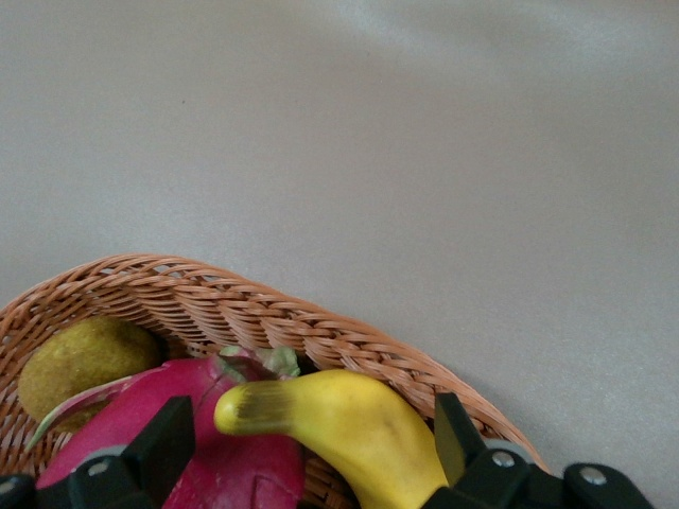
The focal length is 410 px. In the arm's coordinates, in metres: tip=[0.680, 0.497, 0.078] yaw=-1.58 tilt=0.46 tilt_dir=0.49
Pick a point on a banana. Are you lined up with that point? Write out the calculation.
Banana: pixel (341, 413)
Going straight down, the gripper lands at: (315, 405)
Error right in the image: about 0.012 m
Error up in the image: about -0.003 m
Image right, in the arm's axes = (cos(yaw), sin(yaw)) = (cos(-1.58), sin(-1.58)) = (-0.009, -1.000)
Image up, in the arm's axes = (-sin(yaw), cos(yaw)) = (1.000, -0.009)
Move = error right * image right + error up * image up = 0.012 * (-0.009, -1.000) + (-0.003) * (1.000, -0.009) = (-0.003, -0.012) m
Goal = tip + move = (0.680, 0.497) + (-0.003, -0.012) = (0.677, 0.485) m
Length of the move = sqrt((-0.003)^2 + (-0.012)^2) = 0.012 m
Lined up (within 0.02 m)? 0.012 < 0.02, so yes
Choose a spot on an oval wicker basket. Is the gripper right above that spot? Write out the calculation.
Oval wicker basket: pixel (202, 306)
Going straight down, the gripper lands at: (315, 405)
Error right in the image: about -0.067 m
Error up in the image: about 0.046 m
Image right, in the arm's axes = (cos(yaw), sin(yaw)) = (cos(-1.58), sin(-1.58)) = (-0.009, -1.000)
Image up, in the arm's axes = (-sin(yaw), cos(yaw)) = (1.000, -0.009)
Move = error right * image right + error up * image up = -0.067 * (-0.009, -1.000) + 0.046 * (1.000, -0.009) = (0.047, 0.067) m
Goal = tip + move = (0.680, 0.497) + (0.047, 0.067) = (0.727, 0.564) m
Length of the move = sqrt(0.047^2 + 0.067^2) = 0.082 m
Lined up (within 0.02 m)? 0.082 >= 0.02, so no
